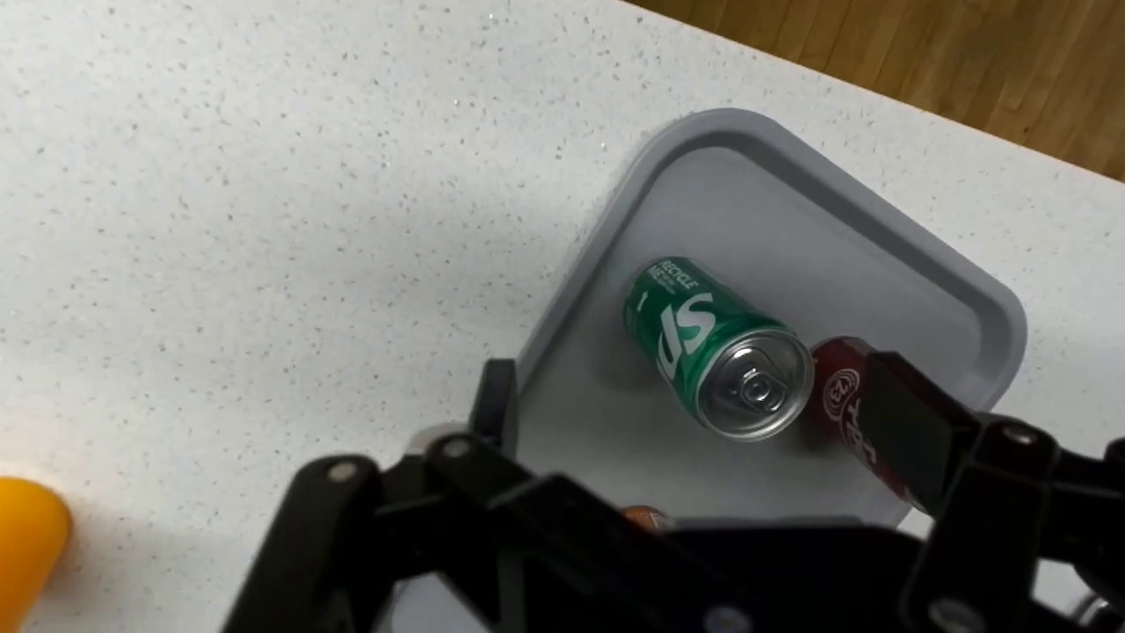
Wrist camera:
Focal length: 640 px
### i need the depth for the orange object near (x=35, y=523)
31.4 cm

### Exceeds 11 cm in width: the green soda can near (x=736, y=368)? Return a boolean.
false

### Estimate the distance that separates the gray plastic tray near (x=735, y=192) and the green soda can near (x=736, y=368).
12.4 cm

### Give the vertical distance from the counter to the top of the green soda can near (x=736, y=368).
10.7 cm

